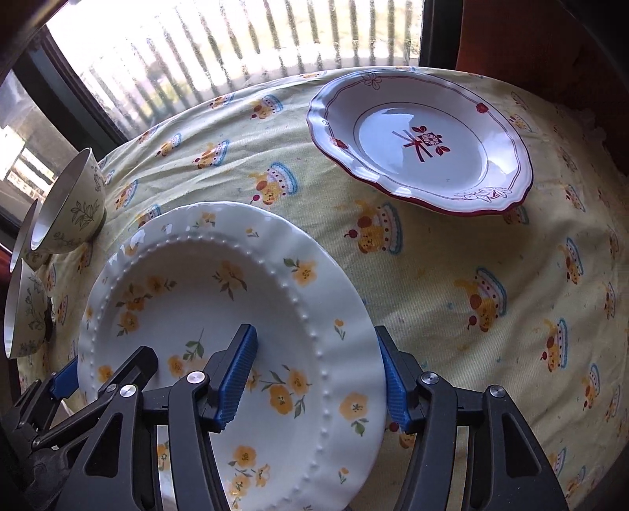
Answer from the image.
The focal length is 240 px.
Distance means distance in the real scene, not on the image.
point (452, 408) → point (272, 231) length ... 10 cm
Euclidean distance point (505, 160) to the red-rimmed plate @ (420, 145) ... 7 cm
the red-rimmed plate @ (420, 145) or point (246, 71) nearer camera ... The red-rimmed plate @ (420, 145)
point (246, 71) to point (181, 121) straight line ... 173 cm
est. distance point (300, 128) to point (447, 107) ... 14 cm
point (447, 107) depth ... 16 cm
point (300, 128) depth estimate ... 19 cm
